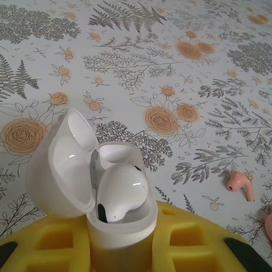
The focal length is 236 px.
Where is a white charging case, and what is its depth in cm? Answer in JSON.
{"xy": [102, 224], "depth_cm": 6.3}
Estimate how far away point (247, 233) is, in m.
0.21
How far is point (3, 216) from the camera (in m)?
0.17
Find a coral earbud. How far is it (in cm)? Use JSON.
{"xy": [241, 185], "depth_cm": 23.0}
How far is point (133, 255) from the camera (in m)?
0.06
